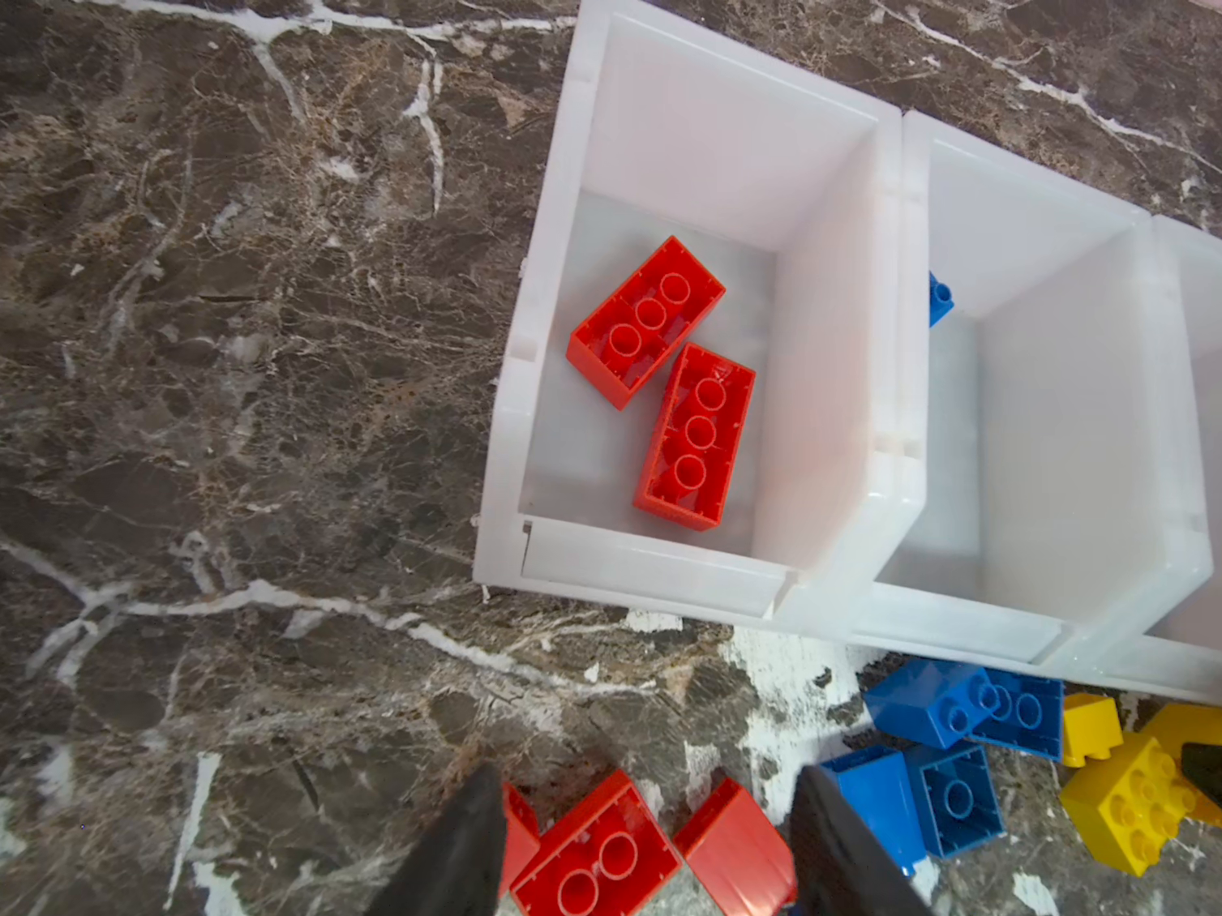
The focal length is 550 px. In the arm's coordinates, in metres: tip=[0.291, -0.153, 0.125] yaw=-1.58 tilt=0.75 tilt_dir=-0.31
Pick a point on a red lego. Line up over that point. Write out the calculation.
Red lego: pixel (645, 318)
Where the gripper would land: (555, 710)
Error right in the image ≈ 0.030 m
Error up in the image ≈ 0.144 m
Image right, in the arm's axes = (cos(yaw), sin(yaw)) = (cos(-1.58), sin(-1.58)) = (-0.009, -1.000)
Image up, in the arm's axes = (-sin(yaw), cos(yaw)) = (1.000, -0.009)
Move = error right × image right + error up × image up = 0.030 × (-0.009, -1.000) + 0.144 × (1.000, -0.009) = (0.144, -0.031) m
Goal = tip + move = (0.291, -0.153) + (0.144, -0.031) = (0.435, -0.184) m
Length of the move = √(0.144² + (-0.031)²) = 0.147 m
Lined up to begin with (within 0.02 m)? 0.147 ≥ 0.02, so no
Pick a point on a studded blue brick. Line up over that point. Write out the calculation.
Studded blue brick: pixel (872, 772)
Where the gripper would land: (555, 710)
Error right in the image ≈ 0.123 m
Error up in the image ≈ -0.025 m
Image right, in the arm's axes = (cos(yaw), sin(yaw)) = (cos(-1.58), sin(-1.58)) = (-0.009, -1.000)
Image up, in the arm's axes = (-sin(yaw), cos(yaw)) = (1.000, -0.009)
Move = error right × image right + error up × image up = 0.123 × (-0.009, -1.000) + (-0.025) × (1.000, -0.009) = (-0.026, -0.123) m
Goal = tip + move = (0.291, -0.153) + (-0.026, -0.123) = (0.265, -0.276) m
Length of the move = √((-0.026)² + (-0.123)²) = 0.126 m
Lined up to begin with (within 0.02 m)? 0.126 ≥ 0.02, so no
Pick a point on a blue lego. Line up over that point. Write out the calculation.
Blue lego: pixel (932, 700)
Where the gripper would land: (555, 710)
Error right in the image ≈ 0.137 m
Error up in the image ≈ 0.002 m
Image right, in the arm's axes = (cos(yaw), sin(yaw)) = (cos(-1.58), sin(-1.58)) = (-0.009, -1.000)
Image up, in the arm's axes = (-sin(yaw), cos(yaw)) = (1.000, -0.009)
Move = error right × image right + error up × image up = 0.137 × (-0.009, -1.000) + 0.002 × (1.000, -0.009) = (0.001, -0.137) m
Goal = tip + move = (0.291, -0.153) + (0.001, -0.137) = (0.292, -0.290) m
Length of the move = √(0.001² + (-0.137)²) = 0.137 m
Lined up to begin with (within 0.02 m)? 0.137 ≥ 0.02, so no
